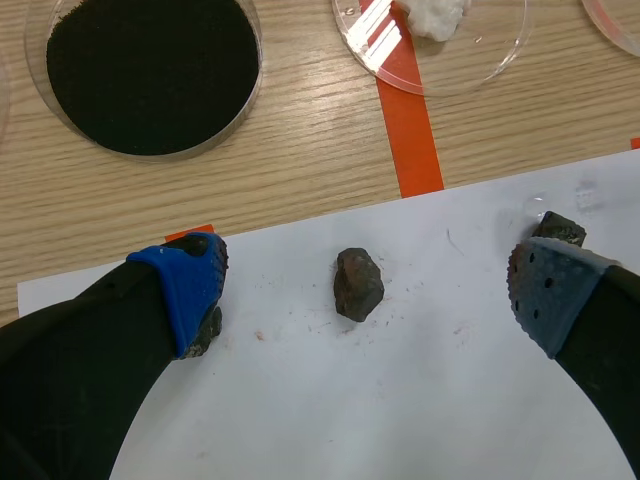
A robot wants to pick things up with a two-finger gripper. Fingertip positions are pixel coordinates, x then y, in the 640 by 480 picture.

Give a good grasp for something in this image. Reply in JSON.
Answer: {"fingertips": [[309, 281], [401, 282]]}

